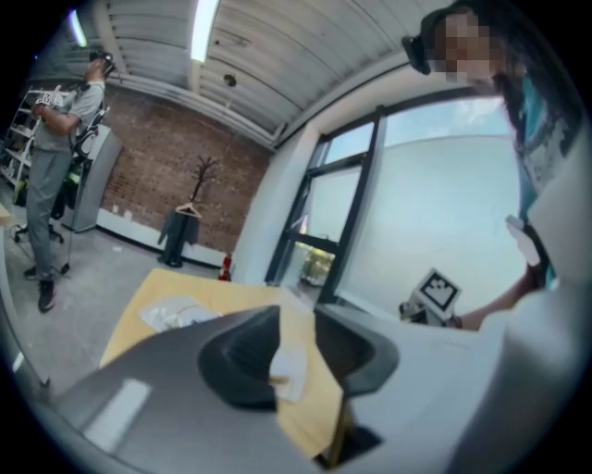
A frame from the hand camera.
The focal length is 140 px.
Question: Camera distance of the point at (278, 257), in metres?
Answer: Its depth is about 1.712m.

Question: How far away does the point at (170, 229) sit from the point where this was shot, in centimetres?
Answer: The camera is 164.2cm from the point at (170, 229).

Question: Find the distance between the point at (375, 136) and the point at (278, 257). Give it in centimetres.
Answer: About 164.1cm.

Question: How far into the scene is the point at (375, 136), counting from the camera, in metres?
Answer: About 0.973m.

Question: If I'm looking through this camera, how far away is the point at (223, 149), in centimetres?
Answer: Around 210.0cm.

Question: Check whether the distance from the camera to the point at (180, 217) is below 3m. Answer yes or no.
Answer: Yes

